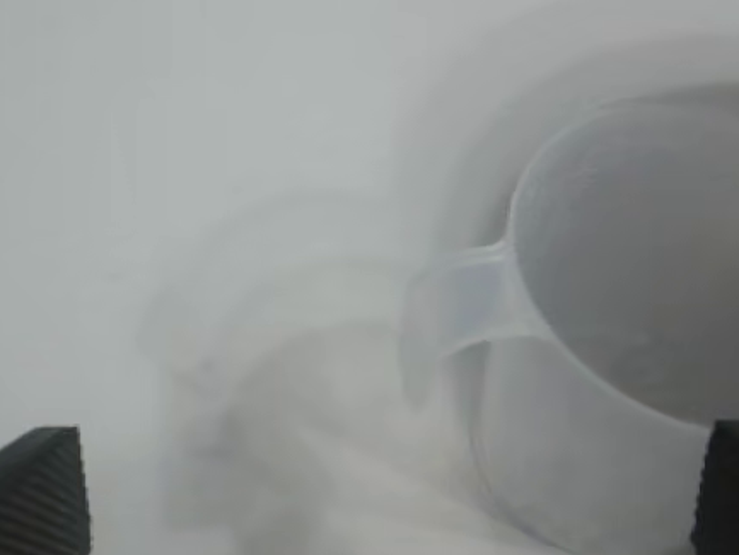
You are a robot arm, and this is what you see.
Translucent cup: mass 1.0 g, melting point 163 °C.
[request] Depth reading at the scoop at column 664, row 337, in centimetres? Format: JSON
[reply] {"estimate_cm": 23.7}
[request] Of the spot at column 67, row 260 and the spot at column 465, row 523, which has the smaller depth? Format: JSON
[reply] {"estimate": "spot at column 465, row 523"}
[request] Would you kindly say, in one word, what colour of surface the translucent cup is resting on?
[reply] White
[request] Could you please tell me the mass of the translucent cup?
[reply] 1.0 g
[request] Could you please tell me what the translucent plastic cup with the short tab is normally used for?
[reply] Measuring or holding small amounts
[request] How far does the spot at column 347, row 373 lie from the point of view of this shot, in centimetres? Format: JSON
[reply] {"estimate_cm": 24.8}
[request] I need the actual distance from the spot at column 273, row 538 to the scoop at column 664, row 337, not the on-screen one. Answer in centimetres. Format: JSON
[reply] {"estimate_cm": 11.6}
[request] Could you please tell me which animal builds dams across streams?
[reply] The beaver
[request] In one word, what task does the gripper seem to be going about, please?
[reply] Grasping
